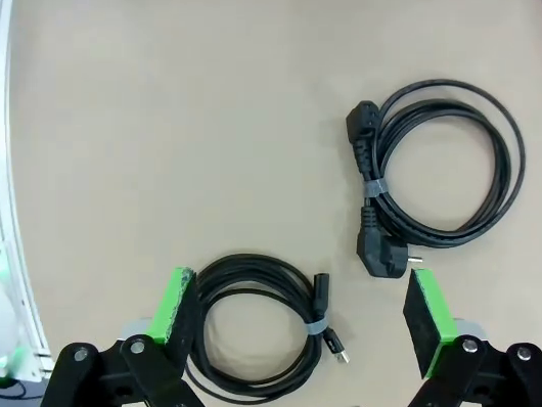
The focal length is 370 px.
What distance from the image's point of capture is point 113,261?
322 mm

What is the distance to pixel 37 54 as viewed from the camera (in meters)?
0.305

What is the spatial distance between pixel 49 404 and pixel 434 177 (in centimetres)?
32.3

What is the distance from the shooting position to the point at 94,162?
314 mm

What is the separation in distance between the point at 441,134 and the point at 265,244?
189 mm

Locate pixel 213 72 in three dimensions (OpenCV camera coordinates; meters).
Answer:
(-0.051, -0.115, 0.306)

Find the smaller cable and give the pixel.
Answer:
[255,262]

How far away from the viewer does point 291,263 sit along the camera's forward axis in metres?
0.320

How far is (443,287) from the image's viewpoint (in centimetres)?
31.9

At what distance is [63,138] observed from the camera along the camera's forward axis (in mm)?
313

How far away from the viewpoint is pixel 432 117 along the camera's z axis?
0.295 metres

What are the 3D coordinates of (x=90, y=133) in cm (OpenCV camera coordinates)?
(-16.9, -6.6, 31.2)

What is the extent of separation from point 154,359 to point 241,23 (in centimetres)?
29.4

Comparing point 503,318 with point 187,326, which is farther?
point 503,318

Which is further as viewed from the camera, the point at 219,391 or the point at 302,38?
the point at 219,391

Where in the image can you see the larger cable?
(515, 156)

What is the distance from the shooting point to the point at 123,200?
31.7 cm

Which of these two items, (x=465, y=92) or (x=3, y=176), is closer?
(x=465, y=92)

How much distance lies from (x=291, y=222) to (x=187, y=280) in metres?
0.193
